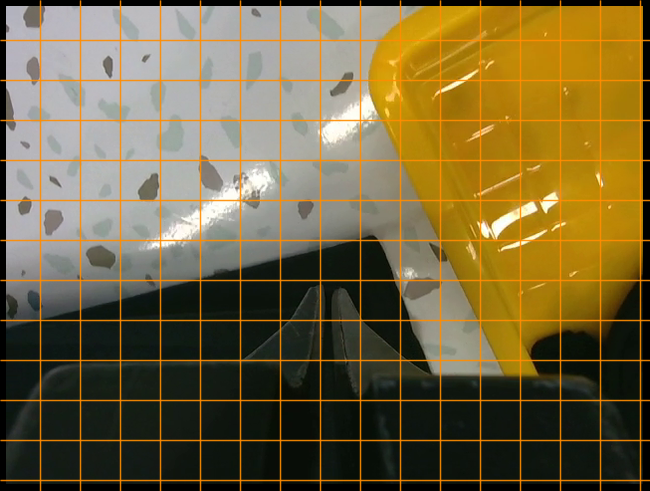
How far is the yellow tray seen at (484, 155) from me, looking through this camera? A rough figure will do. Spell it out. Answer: One hundred eighty-four millimetres
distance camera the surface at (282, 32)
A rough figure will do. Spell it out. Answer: One hundred eighty-eight millimetres
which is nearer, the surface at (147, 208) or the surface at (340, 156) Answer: The surface at (340, 156)
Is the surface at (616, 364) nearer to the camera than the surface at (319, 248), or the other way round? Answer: The surface at (616, 364)
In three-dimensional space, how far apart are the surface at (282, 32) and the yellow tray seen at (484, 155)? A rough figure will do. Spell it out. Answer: One hundred fourteen millimetres
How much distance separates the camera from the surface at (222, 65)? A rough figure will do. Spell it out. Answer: One hundred ninety-eight millimetres
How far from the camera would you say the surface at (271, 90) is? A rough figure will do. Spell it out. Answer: One hundred ninety-seven millimetres
